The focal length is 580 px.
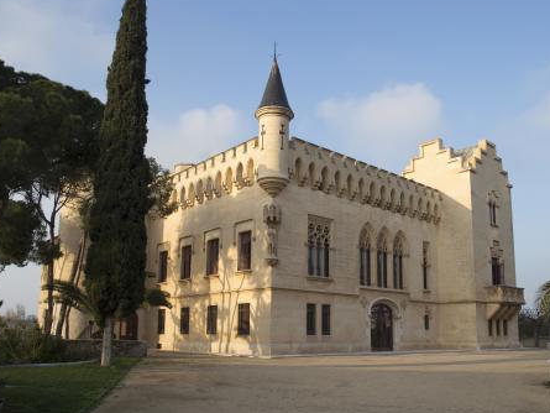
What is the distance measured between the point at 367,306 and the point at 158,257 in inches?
573

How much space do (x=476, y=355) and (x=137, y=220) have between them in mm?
20668

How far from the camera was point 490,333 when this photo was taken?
40055 mm

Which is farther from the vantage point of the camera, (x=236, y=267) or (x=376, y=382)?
(x=236, y=267)

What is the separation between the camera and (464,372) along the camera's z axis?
63.7 ft

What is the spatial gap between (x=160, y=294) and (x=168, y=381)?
39.2 ft

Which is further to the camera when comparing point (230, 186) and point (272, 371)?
point (230, 186)

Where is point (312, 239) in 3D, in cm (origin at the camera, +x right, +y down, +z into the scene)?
(207, 182, 3195)

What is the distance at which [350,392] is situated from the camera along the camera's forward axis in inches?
548

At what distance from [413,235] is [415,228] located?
66 cm

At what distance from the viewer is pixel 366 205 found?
116 feet

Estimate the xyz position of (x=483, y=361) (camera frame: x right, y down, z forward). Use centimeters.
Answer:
(940, 698, 2562)

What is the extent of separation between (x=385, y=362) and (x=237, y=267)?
33.8 feet

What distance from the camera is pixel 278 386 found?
15040 millimetres

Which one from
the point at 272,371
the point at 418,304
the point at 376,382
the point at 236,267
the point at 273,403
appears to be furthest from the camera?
the point at 418,304

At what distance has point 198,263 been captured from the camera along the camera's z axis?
3492cm

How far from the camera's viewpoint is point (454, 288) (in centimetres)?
3967

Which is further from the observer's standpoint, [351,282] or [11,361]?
[351,282]

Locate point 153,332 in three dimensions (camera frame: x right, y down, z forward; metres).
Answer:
(-7.81, 8.10, 37.46)

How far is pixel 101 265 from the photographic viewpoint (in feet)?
66.2

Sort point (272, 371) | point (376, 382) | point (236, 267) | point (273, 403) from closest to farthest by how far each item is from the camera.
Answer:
point (273, 403) → point (376, 382) → point (272, 371) → point (236, 267)

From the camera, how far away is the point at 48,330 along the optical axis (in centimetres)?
2316

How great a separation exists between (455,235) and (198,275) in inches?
728
